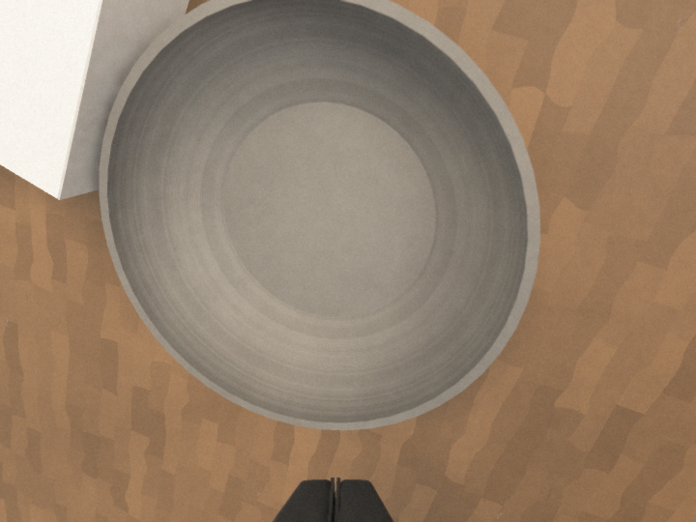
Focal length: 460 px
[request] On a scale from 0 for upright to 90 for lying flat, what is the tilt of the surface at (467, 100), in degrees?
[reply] 32
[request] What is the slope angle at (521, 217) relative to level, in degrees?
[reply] 76
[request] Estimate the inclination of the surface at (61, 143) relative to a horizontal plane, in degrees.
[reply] 0
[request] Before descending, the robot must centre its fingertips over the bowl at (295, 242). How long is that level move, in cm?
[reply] 5.9
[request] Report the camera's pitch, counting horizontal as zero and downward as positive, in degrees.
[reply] 65
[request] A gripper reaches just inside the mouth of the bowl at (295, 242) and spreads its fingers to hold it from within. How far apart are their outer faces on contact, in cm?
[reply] 12.0
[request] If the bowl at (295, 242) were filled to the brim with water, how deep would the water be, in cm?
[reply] 2.7
